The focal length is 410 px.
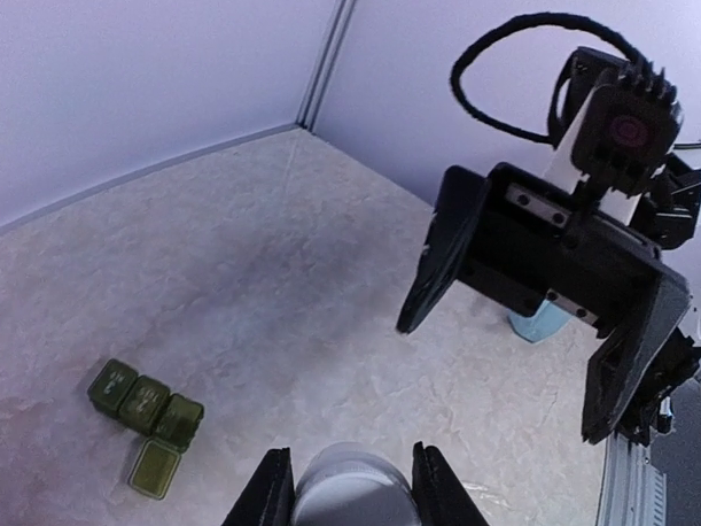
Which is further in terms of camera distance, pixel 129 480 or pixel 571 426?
pixel 571 426

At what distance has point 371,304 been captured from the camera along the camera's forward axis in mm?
465

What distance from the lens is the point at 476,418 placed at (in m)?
0.388

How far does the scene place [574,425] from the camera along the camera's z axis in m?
0.420

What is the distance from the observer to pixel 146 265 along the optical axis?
0.391 m

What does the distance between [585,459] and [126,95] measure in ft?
2.359

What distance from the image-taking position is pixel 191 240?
44.1 centimetres

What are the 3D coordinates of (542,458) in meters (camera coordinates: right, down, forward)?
(0.207, 0.210, 0.369)

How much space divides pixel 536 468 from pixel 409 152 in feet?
1.976

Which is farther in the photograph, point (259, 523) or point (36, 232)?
point (36, 232)

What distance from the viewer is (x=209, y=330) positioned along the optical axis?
36.3 centimetres

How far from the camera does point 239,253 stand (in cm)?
45.4

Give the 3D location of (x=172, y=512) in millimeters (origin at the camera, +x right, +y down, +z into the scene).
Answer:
(-126, 177, 231)

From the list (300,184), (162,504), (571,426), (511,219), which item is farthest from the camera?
(300,184)

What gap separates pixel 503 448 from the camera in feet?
1.205

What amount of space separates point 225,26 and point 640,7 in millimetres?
649

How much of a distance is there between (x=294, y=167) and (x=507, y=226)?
1.677 ft

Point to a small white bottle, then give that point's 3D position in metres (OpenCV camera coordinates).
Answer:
(348,500), at (0.000, 0.049, 0.075)
